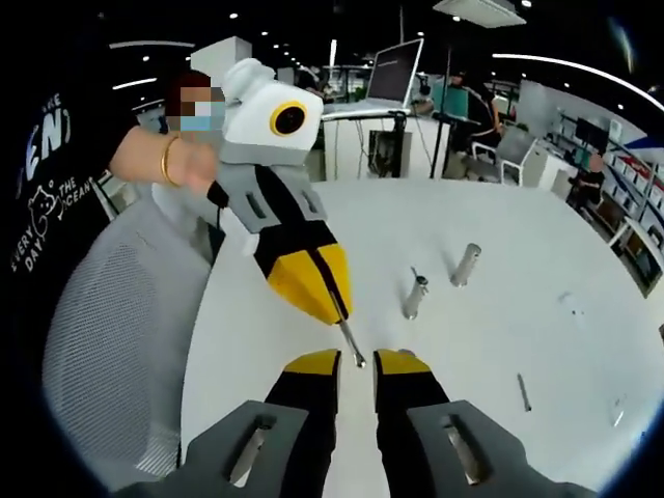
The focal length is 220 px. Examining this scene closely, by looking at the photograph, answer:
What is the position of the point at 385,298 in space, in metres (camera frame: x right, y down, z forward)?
(0.050, 0.056, 0.268)

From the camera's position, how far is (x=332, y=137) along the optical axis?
1758 millimetres

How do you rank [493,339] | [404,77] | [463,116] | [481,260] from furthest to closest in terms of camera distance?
1. [463,116]
2. [404,77]
3. [481,260]
4. [493,339]

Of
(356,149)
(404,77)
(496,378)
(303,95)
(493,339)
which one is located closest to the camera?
(303,95)

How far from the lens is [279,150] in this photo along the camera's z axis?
5.81 inches

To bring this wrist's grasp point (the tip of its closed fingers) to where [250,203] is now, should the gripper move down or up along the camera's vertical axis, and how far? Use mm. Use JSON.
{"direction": "up", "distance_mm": 94}

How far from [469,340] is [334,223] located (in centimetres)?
28.7

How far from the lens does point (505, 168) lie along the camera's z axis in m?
1.632

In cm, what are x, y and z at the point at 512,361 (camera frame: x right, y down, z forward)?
(20.0, 13.0, 18.4)

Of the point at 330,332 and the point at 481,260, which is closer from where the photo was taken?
the point at 330,332

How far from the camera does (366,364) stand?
20.5 centimetres

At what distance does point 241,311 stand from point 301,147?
0.207m

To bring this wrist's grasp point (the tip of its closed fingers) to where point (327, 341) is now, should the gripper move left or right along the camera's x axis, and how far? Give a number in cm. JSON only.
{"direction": "left", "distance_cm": 2.4}

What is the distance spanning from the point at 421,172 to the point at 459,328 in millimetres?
2093

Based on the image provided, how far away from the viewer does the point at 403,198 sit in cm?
46.2

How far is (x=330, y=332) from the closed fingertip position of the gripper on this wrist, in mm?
113

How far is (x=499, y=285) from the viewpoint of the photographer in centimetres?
27.3

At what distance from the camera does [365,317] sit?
24.8cm

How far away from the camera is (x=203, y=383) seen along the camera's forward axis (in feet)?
0.570

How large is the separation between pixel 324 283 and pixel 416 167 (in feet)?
7.149

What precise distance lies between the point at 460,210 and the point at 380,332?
0.345 metres

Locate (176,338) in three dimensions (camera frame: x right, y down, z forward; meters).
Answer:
(-0.238, 0.120, 0.226)

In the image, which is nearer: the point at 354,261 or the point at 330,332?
the point at 330,332

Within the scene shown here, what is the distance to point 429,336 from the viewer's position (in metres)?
0.225

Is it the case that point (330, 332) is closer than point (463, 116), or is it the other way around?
point (330, 332)

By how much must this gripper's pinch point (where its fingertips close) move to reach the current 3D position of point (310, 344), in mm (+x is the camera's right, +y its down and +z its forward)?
(-41, 37, 96)

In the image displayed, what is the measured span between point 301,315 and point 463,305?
0.674 feet
